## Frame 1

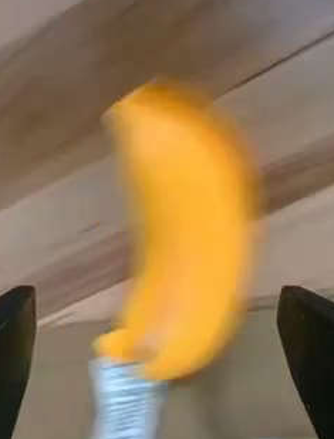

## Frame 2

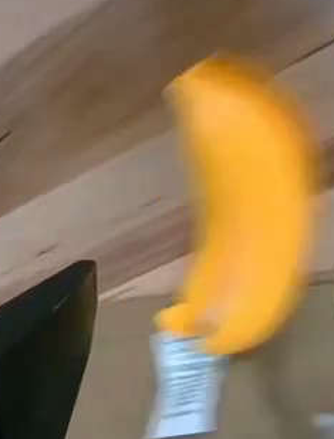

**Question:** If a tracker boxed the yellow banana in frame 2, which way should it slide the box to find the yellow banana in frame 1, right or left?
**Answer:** left

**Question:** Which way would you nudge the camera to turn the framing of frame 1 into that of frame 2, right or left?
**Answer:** left

